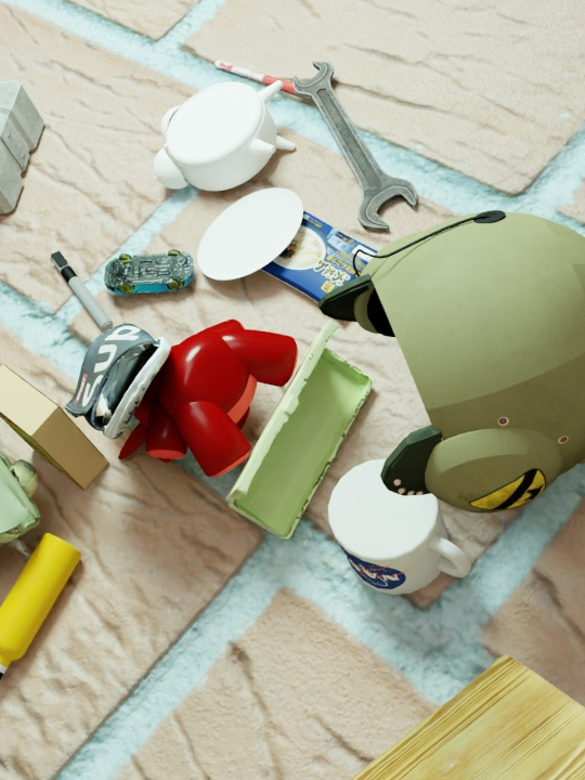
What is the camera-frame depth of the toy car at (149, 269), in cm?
113.5
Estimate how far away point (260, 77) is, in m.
1.250
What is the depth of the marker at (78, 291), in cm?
116.8
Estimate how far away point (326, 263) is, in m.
1.058
